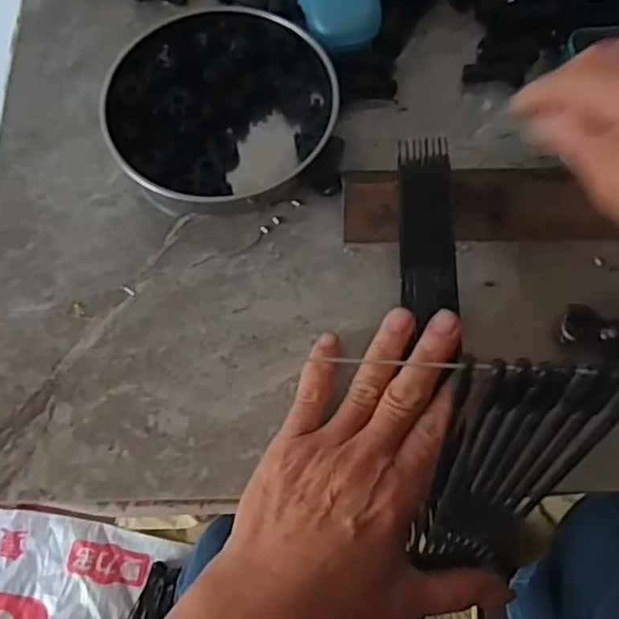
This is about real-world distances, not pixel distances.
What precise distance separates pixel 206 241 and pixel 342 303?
0.294 feet

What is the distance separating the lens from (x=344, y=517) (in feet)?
0.919

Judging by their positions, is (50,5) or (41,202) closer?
(41,202)

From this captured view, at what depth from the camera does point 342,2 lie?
40.5cm

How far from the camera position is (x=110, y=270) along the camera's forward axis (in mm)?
370

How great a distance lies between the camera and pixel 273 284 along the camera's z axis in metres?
0.366

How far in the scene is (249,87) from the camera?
39.9cm

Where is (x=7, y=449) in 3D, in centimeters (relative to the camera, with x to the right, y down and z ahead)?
(-16.0, 7.4, 33.0)

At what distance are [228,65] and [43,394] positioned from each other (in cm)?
22.7

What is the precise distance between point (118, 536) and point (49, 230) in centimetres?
79.1

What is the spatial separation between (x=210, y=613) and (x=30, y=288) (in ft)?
0.702

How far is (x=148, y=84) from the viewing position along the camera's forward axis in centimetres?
39.6

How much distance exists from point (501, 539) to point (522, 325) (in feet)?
2.270

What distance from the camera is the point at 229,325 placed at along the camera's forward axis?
0.355 metres

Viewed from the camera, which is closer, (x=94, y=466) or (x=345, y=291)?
(x=94, y=466)

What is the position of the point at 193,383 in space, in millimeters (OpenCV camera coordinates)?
(-63, 41, 343)

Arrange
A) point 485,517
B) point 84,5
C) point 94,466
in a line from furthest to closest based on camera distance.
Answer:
point 485,517, point 84,5, point 94,466

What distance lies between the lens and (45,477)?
32.5cm

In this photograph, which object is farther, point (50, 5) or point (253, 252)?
point (50, 5)

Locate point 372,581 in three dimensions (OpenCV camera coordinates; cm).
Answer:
(2.8, 12.2, 27.6)

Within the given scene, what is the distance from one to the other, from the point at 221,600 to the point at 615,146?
10.49 inches

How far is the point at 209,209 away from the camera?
378 millimetres

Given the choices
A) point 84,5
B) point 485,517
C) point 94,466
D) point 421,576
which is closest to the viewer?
point 421,576
